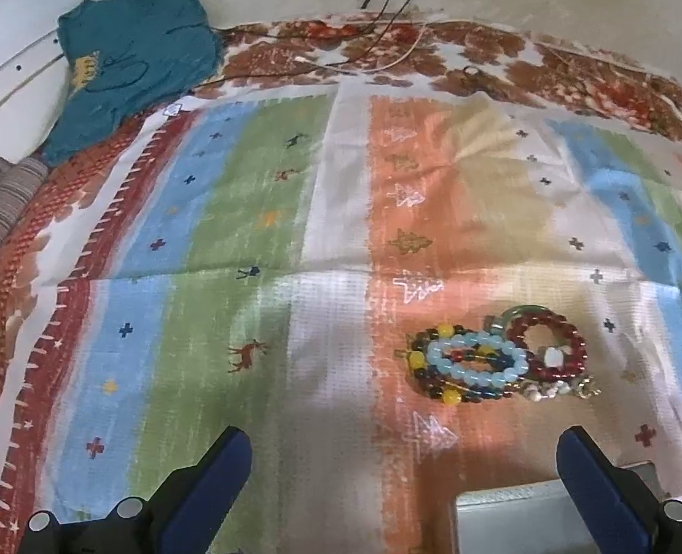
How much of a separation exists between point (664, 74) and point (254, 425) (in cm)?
129.3

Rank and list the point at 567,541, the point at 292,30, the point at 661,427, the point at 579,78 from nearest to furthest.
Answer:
the point at 567,541
the point at 661,427
the point at 579,78
the point at 292,30

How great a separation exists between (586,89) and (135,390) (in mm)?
965

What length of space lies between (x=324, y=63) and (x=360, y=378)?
656 mm

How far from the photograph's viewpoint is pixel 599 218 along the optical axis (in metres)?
0.387

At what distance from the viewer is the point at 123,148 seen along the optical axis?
54.4cm

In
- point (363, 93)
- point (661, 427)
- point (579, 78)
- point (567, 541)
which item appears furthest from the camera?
point (579, 78)

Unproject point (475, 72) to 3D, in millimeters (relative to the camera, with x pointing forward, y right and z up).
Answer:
(664, 255, 434)

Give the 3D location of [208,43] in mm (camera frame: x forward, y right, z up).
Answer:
(707, -321, 536)

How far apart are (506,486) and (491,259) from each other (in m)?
0.207

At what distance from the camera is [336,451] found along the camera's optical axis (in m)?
0.237

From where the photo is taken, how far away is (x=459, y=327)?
30.3 cm

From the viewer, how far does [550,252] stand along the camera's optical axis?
0.351 m

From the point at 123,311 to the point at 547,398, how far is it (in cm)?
39.4

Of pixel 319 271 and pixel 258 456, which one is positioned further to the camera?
pixel 319 271

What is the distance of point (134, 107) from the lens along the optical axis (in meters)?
0.616

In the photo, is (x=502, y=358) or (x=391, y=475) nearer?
(x=391, y=475)

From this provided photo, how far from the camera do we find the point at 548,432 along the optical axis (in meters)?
0.240

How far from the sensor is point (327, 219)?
39.0cm

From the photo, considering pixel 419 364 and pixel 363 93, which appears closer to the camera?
pixel 419 364

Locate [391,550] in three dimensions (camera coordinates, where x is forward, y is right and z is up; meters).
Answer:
(0.192, 0.026, -0.171)

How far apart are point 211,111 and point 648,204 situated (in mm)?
718

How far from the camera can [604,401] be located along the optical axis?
247 millimetres
